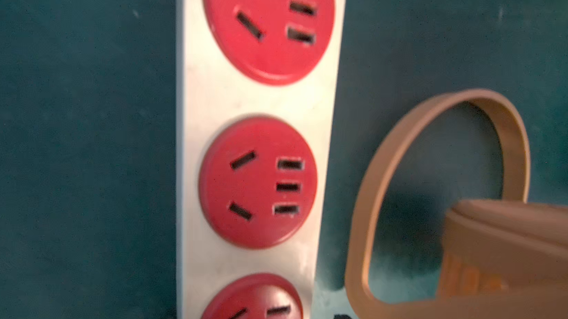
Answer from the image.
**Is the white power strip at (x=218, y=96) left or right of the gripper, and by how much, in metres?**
Should be 0.010 metres left.

